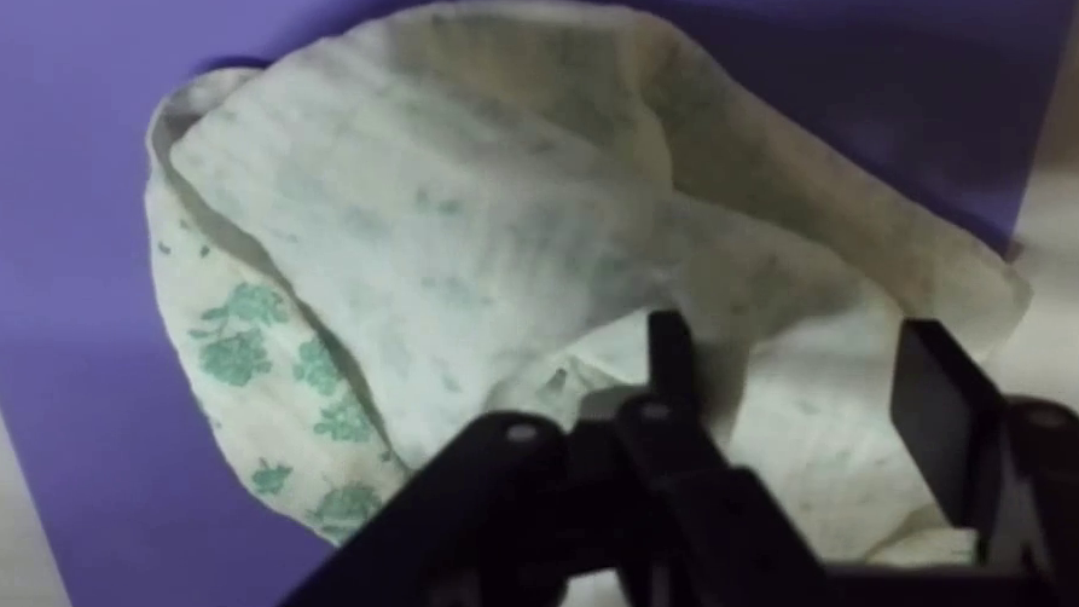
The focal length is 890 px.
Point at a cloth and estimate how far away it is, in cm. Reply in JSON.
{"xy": [496, 174], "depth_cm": 16.4}
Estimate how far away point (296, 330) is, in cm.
19.8
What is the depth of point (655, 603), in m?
0.108
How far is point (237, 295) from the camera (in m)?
0.196
